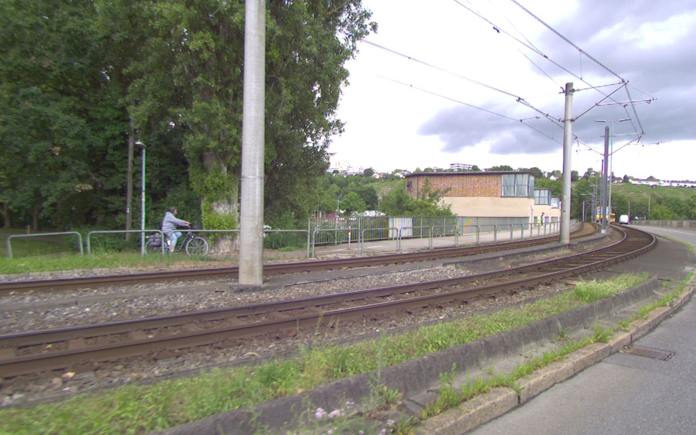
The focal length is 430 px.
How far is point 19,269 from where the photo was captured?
996cm

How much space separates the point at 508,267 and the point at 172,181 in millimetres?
14697

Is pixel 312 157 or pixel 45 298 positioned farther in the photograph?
pixel 312 157

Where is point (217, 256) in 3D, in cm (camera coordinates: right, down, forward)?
(-390, 113, 1314)

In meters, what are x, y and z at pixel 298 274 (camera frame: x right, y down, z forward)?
(-1.09, 1.23, 9.73)

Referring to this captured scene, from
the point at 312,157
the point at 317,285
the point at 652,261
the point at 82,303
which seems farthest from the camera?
the point at 312,157

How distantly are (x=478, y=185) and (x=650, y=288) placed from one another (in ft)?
123

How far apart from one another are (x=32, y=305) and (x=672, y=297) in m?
10.4

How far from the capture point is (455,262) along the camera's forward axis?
12.0 meters

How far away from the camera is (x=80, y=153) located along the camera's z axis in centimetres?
1738

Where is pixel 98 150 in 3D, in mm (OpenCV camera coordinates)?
(-10377, -2682, 18430)

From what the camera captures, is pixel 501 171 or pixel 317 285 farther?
pixel 501 171

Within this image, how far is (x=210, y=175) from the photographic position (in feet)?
50.0

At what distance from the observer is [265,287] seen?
796 cm

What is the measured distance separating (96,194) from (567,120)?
20.8 metres

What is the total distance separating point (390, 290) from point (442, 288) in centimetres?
132

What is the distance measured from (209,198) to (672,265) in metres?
14.6

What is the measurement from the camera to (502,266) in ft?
42.0

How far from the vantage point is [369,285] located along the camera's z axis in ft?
29.0

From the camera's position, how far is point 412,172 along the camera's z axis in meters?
48.1

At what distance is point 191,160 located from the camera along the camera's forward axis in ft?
50.7

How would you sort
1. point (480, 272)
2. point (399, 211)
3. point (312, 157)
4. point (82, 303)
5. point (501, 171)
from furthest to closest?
1. point (501, 171)
2. point (399, 211)
3. point (312, 157)
4. point (480, 272)
5. point (82, 303)
